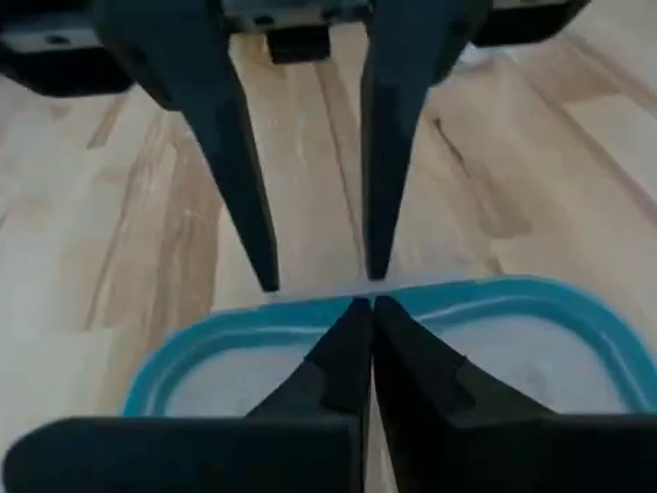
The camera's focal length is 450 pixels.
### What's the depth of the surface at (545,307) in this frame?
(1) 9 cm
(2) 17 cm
(2) 17 cm

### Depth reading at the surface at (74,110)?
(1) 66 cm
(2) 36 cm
(2) 36 cm

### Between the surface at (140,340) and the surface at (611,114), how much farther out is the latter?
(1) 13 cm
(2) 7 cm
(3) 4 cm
(2) 7 cm

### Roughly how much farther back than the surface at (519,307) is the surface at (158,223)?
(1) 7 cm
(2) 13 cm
(1) 7 cm

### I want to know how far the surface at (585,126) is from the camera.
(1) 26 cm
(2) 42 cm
(1) 26 cm

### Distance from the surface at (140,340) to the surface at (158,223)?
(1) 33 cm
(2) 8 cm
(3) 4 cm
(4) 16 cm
(2) 8 cm

